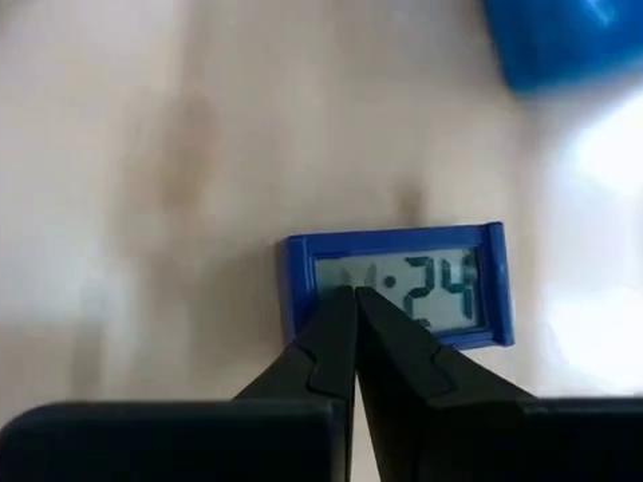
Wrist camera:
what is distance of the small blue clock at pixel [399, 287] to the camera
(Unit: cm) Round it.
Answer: 11 cm.
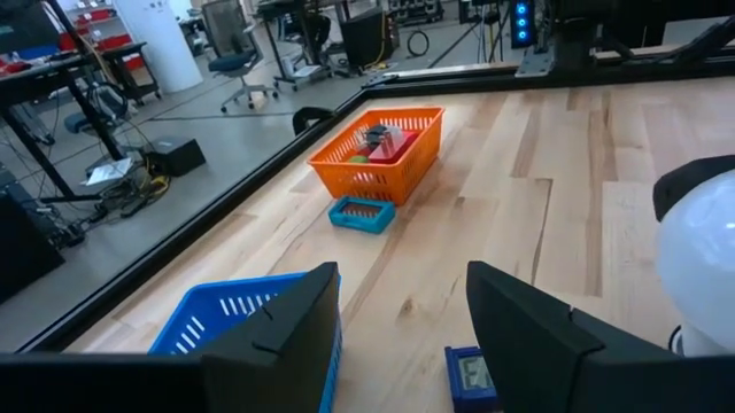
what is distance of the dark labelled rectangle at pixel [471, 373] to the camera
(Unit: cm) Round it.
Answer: 21 cm.
